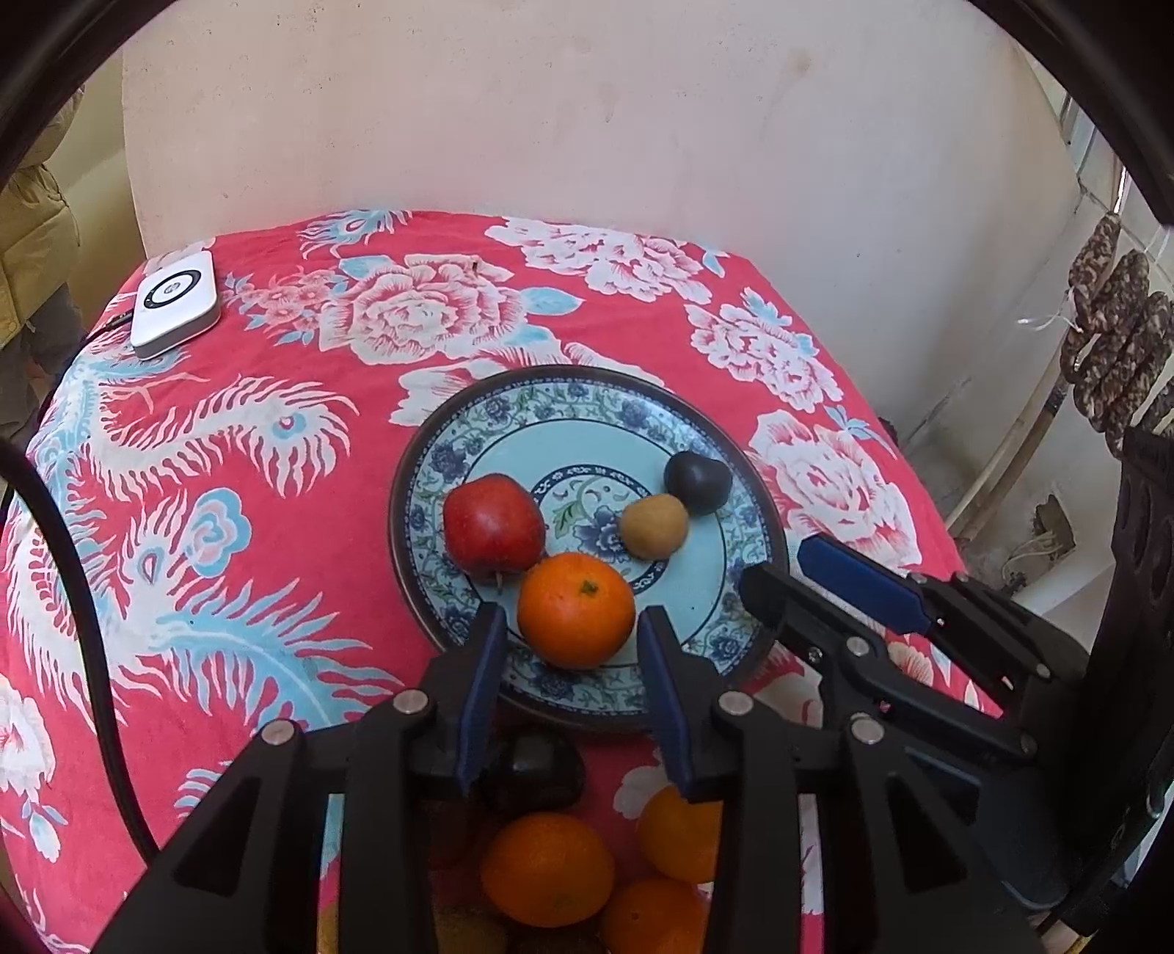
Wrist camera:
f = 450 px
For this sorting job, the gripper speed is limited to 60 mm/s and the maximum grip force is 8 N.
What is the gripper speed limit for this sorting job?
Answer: 60 mm/s
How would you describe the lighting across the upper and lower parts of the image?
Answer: The upper part is lit by soft, even light, while the bottom near the gripper is noticeably darker.
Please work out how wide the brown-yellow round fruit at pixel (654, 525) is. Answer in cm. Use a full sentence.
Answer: A grasp on the brown-yellow round fruit at pixel (654, 525) requires a jaw opening of about 2.6 cm.
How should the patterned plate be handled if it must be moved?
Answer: It should be kept level and moved slowly so that its contents do not roll off.
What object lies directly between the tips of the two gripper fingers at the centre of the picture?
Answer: A round orange citrus fruit
